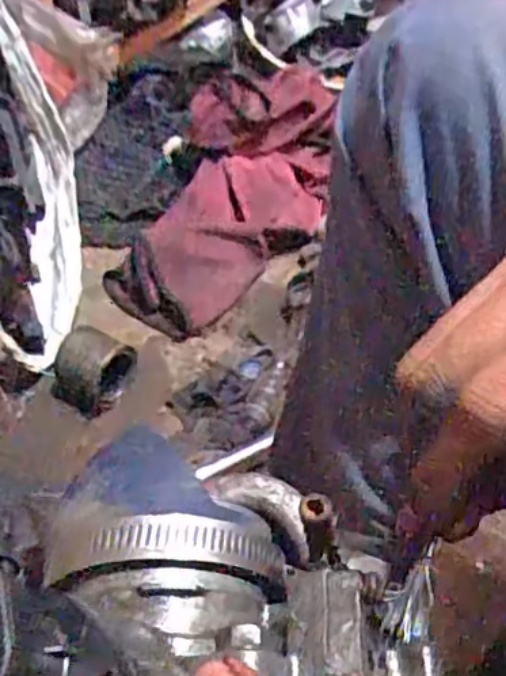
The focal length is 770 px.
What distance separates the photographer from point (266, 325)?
0.978 metres

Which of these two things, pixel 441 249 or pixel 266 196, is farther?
pixel 266 196

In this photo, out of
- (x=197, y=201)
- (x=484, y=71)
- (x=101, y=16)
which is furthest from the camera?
(x=101, y=16)

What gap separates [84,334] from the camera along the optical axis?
0.868 meters

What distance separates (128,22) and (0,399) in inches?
22.87

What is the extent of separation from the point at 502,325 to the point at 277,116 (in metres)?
0.874

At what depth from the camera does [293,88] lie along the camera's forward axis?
3.439 feet

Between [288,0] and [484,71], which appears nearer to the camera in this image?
[484,71]

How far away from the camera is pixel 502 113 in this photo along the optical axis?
0.407 m

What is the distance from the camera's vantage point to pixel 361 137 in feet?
1.560

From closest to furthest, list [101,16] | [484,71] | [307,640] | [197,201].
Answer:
[307,640], [484,71], [197,201], [101,16]

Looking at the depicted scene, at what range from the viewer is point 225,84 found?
1.006 metres

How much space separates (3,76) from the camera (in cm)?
93.8

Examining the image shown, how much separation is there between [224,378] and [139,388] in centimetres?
9.6

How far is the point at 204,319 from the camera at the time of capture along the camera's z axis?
966 mm

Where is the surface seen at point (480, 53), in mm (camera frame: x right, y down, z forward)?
(113, -134, 415)

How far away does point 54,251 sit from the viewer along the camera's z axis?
0.979 meters

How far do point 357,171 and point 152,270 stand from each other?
0.512 m

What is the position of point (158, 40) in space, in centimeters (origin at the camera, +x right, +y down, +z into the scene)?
(-12.6, -39.0, 119.8)

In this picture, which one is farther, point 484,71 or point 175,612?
point 484,71

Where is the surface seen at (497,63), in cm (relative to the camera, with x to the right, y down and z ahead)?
(12.1, -12.9, 41.4)

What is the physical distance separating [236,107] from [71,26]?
0.851 feet

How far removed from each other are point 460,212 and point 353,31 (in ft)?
2.866
